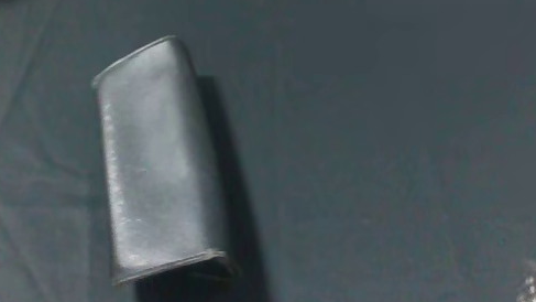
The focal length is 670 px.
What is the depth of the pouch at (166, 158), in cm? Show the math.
Physical span ~ 7.0 cm
Edge pixels: (104, 165), (215, 154)
Apparent span = sqrt((215 - 104)**2 + (165 - 154)**2) = 112 px
Distance from the camera = focal length * physical span / apparent span = 670 * 7.0 / 112 = 41.9 cm
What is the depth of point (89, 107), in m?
0.479
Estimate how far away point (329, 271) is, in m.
0.381
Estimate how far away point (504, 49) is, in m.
0.482
